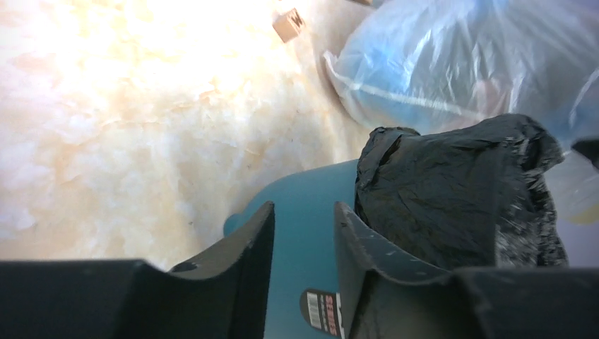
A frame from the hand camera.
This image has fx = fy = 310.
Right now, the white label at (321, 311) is 94 mm from the gripper tips.
